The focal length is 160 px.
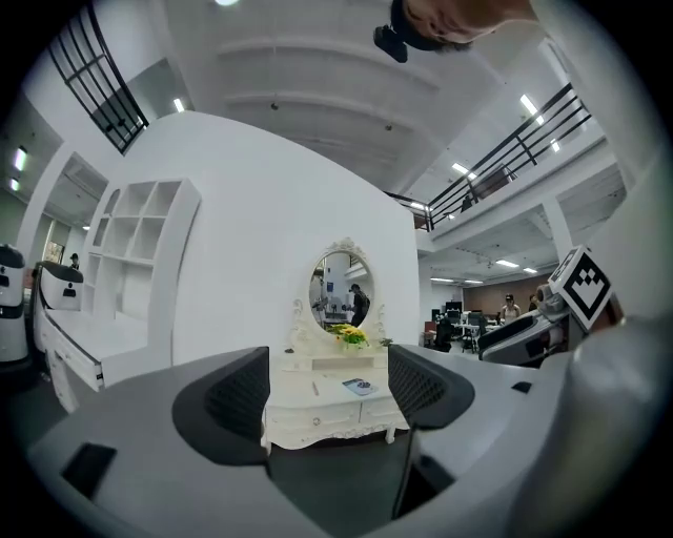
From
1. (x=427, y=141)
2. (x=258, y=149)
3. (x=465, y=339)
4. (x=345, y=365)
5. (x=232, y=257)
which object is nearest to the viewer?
(x=345, y=365)

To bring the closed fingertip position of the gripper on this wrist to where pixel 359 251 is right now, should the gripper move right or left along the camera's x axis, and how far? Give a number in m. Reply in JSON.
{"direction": "right", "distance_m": 0.175}

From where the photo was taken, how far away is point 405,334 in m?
1.125

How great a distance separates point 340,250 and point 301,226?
0.338 m

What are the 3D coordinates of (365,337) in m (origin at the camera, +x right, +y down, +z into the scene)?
(0.191, 0.416, 0.897)

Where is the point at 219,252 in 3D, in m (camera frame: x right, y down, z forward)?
(-0.827, -0.116, 1.003)

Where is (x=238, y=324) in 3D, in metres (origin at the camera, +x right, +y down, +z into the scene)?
(-0.638, 0.373, 0.939)

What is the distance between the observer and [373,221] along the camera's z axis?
50.22 inches

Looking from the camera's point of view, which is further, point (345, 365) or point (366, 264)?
point (366, 264)

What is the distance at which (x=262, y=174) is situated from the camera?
1.175 meters

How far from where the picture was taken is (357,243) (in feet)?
3.873

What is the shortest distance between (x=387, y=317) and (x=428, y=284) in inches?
168.12

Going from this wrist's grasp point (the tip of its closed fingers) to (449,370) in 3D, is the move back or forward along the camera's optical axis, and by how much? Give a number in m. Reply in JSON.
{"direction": "back", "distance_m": 0.061}

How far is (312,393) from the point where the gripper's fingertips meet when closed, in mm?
681

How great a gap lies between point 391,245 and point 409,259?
0.685ft

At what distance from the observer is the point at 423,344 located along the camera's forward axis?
12.691 feet

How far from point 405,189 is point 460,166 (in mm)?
2143

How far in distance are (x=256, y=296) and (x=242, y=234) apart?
46.3cm

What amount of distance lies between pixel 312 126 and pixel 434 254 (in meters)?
4.953

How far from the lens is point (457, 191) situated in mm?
2911

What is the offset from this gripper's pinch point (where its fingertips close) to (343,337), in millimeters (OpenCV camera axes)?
(51, 362, 794)

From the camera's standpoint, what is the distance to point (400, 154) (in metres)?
4.362

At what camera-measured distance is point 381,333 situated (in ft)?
3.446

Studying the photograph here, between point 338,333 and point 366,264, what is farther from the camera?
point 366,264

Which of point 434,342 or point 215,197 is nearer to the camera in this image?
point 215,197

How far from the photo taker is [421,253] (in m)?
3.528

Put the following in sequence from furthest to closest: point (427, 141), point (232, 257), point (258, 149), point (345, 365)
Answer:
point (427, 141) → point (258, 149) → point (232, 257) → point (345, 365)
